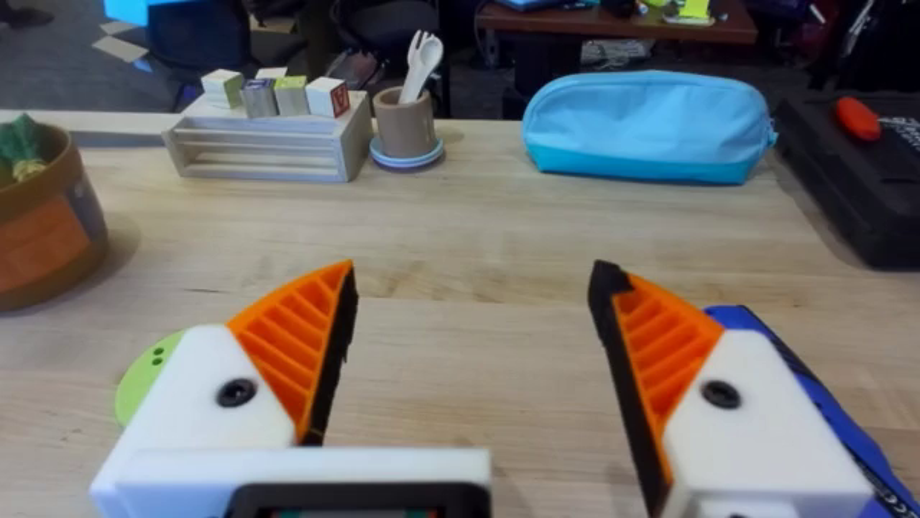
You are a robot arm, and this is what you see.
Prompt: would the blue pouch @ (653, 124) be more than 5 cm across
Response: Yep.

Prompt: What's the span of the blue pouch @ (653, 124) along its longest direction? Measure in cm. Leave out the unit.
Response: 23.8

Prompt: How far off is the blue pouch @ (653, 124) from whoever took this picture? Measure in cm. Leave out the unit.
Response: 50.4

